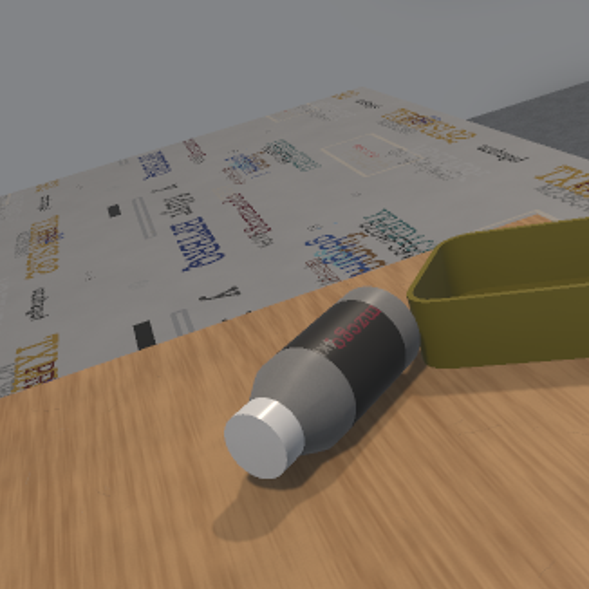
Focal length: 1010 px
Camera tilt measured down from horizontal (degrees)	19°
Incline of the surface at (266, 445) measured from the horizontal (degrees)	90°
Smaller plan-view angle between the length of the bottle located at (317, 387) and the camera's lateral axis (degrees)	56°
